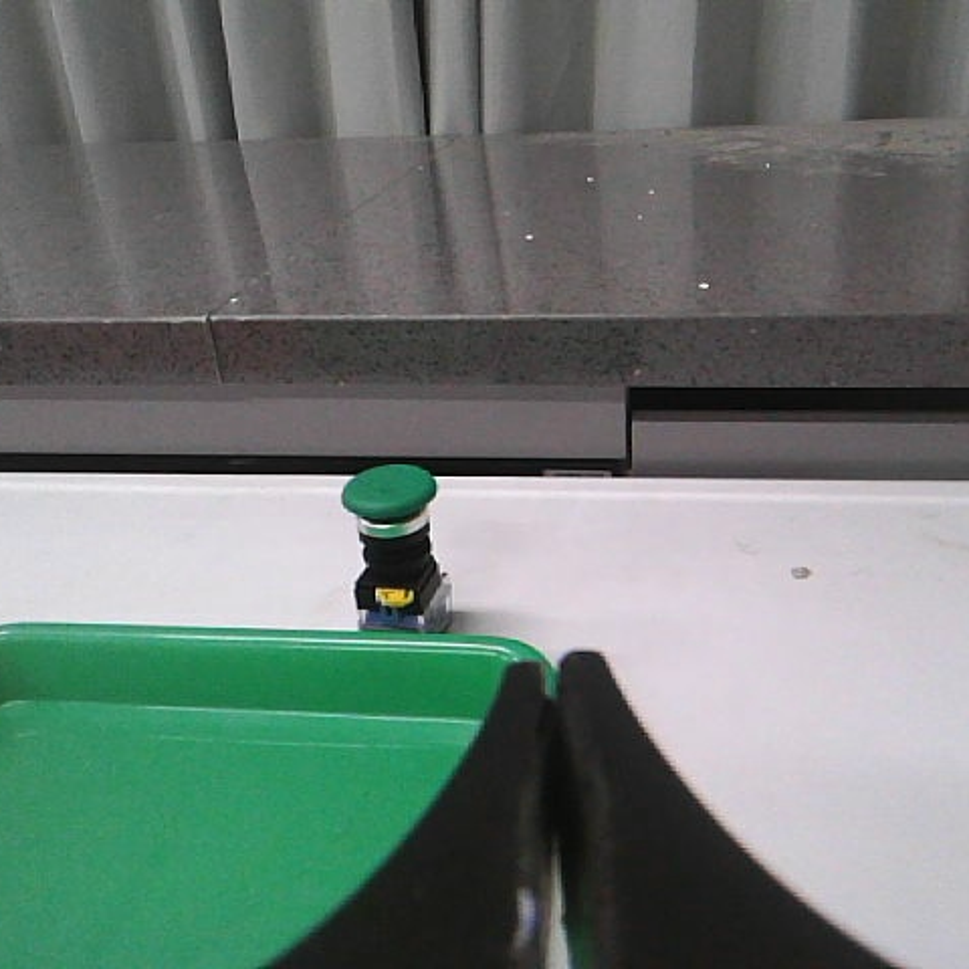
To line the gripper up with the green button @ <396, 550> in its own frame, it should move 0.06 m to the left and 0.10 m down.
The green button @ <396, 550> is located 0.29 m from the end effector's fingertips.
